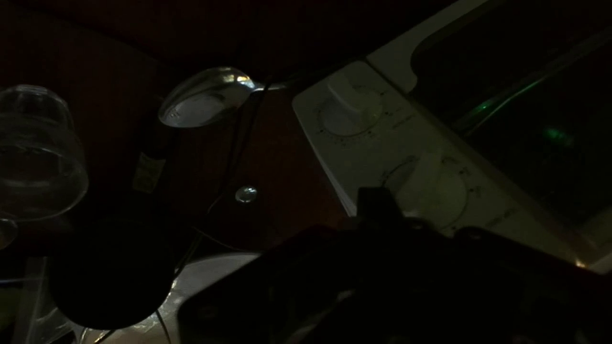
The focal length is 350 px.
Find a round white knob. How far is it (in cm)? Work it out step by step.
Position in the image: (349, 113)
Edge pixels: (333, 133), (358, 89)
Size in pixels = √((358 - 333)² + (133 - 89)²) = 51 px
Physical size ≈ 3.0 cm
Distance = focal length · physical size / size in pixels = 350 · 3.0 / 51 = 20.6 cm
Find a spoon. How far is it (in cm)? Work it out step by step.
Position in the image: (209, 96)
Edge pixels: (161, 121), (248, 76)
Size in pixels = √((248 - 161)² + (121 - 76)²) = 98 px
Physical size ≈ 6.2 cm
Distance = focal length · physical size / size in pixels = 350 · 6.2 / 98 = 22.1 cm
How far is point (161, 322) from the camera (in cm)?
33.9
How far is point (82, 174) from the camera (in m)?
0.177
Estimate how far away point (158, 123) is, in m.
0.235
